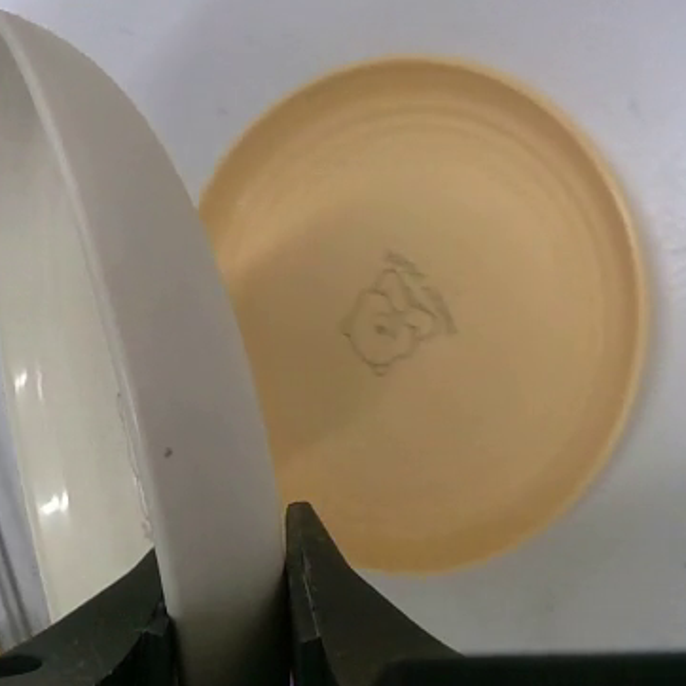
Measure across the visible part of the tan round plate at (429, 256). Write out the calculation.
Real size: about 19.2 cm
Opposite edges: (370, 64), (511, 544)
Size in pixels = sqrt((511 - 370)^2 + (544 - 64)^2) = 500 px
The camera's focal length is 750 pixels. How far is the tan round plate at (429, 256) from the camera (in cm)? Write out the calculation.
Distance from the camera = focal length * real size / size in pixels = 750 * 19.2 / 500 = 28.8 cm
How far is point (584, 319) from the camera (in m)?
0.269
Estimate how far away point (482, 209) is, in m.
0.284
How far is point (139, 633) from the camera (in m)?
0.082
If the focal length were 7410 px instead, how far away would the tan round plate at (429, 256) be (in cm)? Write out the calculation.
Distance from the camera = focal length * real size / size in pixels = 7410 * 19.2 / 500 = 284.5 cm
